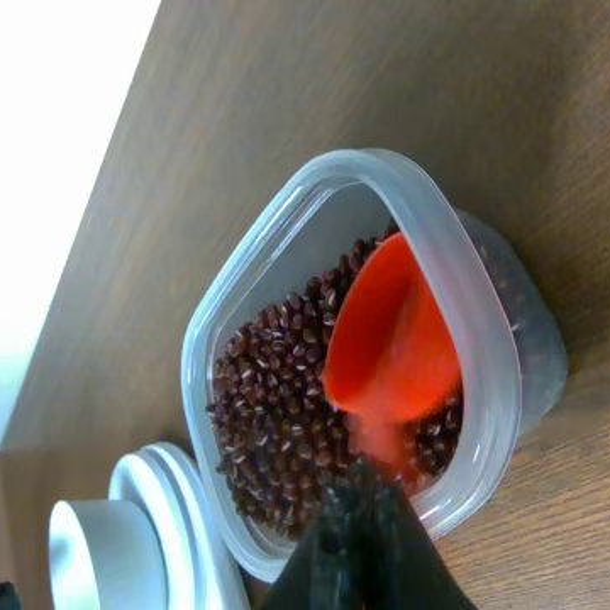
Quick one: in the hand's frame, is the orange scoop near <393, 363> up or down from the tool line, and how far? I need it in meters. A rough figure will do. down by 0.02m
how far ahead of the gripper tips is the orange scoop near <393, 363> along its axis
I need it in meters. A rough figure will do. 0.08m
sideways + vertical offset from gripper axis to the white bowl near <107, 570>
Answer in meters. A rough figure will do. left by 0.16m, down by 0.22m
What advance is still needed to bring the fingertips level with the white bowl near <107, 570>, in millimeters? 164mm
